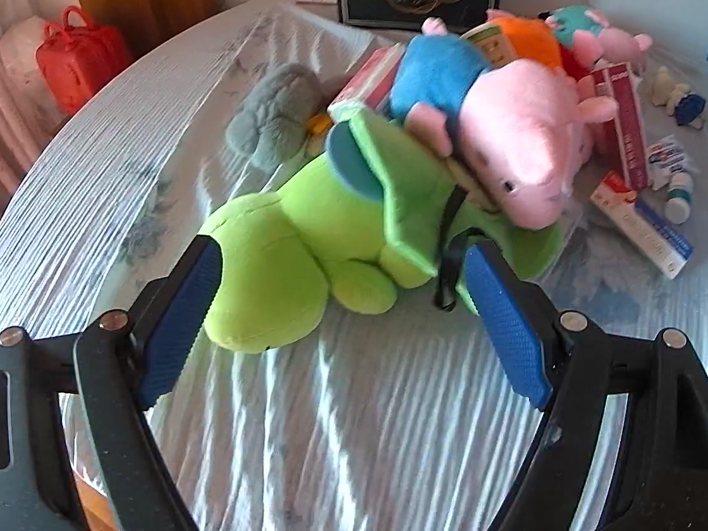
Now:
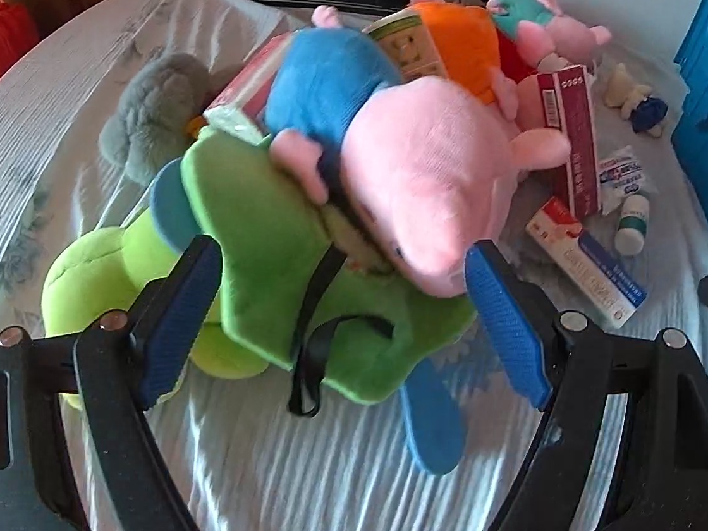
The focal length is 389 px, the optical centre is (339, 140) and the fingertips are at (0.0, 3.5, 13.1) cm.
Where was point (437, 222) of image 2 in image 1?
[537, 146]
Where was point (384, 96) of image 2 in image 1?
[488, 76]
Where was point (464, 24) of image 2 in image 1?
[533, 34]
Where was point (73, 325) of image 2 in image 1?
[236, 261]
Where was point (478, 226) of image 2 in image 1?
[562, 154]
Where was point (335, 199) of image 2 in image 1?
[455, 153]
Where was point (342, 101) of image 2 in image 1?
[458, 83]
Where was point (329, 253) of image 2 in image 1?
[456, 189]
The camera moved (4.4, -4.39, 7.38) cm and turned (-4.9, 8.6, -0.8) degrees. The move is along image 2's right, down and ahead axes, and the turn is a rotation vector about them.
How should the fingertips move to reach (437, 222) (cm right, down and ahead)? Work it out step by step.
In image 1: (537, 146)
Lens distortion: large, but it has little effect on this depth
Corrected for the turn = (537, 146) rotated by (4.9, -8.6, 0.8) degrees = (469, 115)
Disparity in y = 115 - 222 = -107 px
Pixels from centre = 115 - 140 = -25 px
Depth = (focal length * move down - pixels from centre * move ahead) / disparity = (389 * (-4.39) - (-25) * 7.38) / (-107) = (-1707.71 - (-184.5)) / (-107) = -1523.21 / (-107) = 14.2 cm
Right of the camera: about 3.8 cm
Down from the camera: about 3.2 cm
From the fingertips = (right, down, depth) - fingertips = (3.8, 3.2, 14.2) - (0.0, 3.5, 13.1) = (3.8, -0.3, 1.1) cm
Is that point where the fingertips would close? maybe
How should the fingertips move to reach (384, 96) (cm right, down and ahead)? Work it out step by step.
In image 1: (488, 76)
Lens distortion: too large to triangulate
Depth: about 17.7 cm
Right of the camera = (x - centre x) * depth / focal length = (384 - 339) * 17.7 / 389 = 2.0 cm
Down from the camera = (y - centre y) * depth / focal length = (96 - 140) * 17.7 / 389 = -2.0 cm
From the fingertips = (right, down, depth) - fingertips = (2.0, -2.0, 17.7) - (0.0, 3.5, 13.1) = (2.0, -5.5, 4.6) cm
Is that point where the fingertips would close? no
